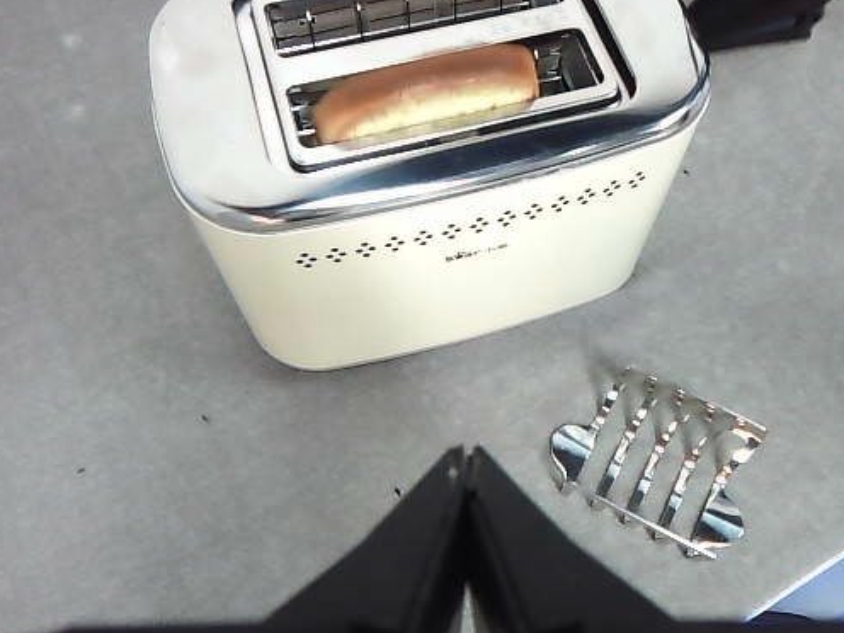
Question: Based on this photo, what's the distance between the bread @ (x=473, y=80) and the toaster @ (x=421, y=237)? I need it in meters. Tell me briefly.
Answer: The 3D distance between the bread @ (x=473, y=80) and the toaster @ (x=421, y=237) comes to 0.071 meters.

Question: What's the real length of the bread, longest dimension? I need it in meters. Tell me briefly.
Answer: The real-world length of the bread comes to approximately 0.099 meters.

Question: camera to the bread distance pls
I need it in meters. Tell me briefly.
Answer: Measured from the camera, the bread is 0.333 meters away.

